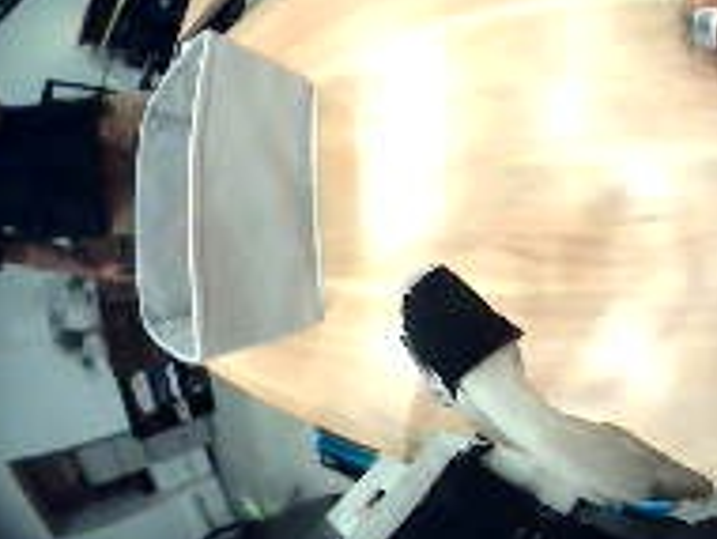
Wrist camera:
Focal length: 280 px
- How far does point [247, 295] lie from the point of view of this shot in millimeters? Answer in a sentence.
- Its depth is about 267 mm.
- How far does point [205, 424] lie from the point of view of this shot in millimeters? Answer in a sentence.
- Its depth is about 2584 mm.
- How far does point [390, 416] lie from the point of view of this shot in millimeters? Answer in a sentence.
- Its depth is about 311 mm.
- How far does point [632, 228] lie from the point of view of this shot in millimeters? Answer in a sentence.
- Its depth is about 157 mm.
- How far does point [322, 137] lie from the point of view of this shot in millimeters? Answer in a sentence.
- Its depth is about 333 mm.
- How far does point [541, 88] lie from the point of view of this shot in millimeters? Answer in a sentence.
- Its depth is about 183 mm.
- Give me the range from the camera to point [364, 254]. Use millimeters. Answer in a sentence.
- It's about 310 mm away.
